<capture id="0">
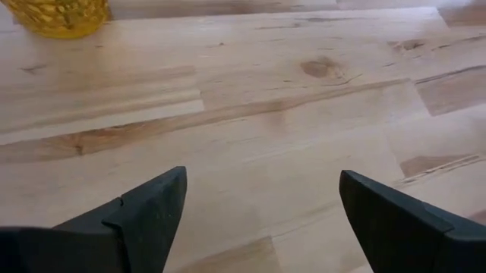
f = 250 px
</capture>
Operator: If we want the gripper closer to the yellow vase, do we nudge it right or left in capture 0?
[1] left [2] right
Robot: [1] left
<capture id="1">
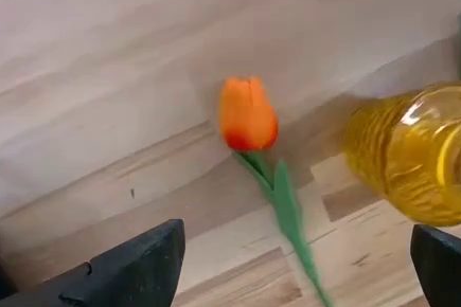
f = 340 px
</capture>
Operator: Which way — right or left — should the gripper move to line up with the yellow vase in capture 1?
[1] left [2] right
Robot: [2] right
